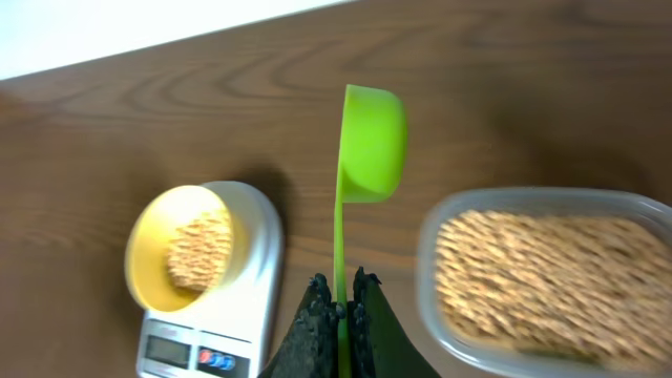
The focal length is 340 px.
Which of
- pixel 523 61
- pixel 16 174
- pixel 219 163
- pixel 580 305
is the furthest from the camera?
pixel 16 174

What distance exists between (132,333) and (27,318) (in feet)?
0.685

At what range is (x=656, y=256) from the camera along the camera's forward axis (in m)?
0.210

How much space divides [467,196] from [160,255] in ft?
1.003

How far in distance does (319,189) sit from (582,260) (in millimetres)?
240

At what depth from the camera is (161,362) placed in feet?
1.184

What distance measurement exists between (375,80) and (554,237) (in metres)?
0.248

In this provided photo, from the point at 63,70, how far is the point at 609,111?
0.890 metres

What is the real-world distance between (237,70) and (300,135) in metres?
0.164

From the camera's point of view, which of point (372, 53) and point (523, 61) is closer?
point (523, 61)

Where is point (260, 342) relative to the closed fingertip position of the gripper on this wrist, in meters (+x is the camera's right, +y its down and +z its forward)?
(-0.068, 0.114, 0.229)

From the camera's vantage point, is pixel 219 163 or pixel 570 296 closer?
pixel 570 296

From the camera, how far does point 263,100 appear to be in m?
0.451

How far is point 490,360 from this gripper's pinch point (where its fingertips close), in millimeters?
171

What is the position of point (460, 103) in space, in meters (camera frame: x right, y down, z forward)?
(0.131, -0.086, 0.348)

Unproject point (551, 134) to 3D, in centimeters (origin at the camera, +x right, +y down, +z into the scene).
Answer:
(19.9, -4.7, 30.7)

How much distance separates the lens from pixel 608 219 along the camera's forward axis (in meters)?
0.226

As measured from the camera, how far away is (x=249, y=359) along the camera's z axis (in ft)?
1.059

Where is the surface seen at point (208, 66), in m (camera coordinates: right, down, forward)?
(-0.189, -0.183, 0.515)

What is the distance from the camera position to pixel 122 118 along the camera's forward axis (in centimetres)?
55.3

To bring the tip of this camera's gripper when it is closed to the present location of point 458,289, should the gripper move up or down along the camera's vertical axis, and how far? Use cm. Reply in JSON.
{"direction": "down", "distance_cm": 4.0}

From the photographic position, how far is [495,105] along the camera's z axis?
1.099 feet

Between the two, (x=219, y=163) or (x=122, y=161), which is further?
(x=122, y=161)

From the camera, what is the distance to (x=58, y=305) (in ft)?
1.539

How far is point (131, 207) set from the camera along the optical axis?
0.477m

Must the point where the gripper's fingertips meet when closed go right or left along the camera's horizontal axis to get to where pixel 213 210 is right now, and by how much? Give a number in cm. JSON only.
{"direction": "left", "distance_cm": 12.6}

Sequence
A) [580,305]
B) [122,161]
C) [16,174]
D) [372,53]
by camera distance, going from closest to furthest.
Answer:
[580,305] < [372,53] < [122,161] < [16,174]
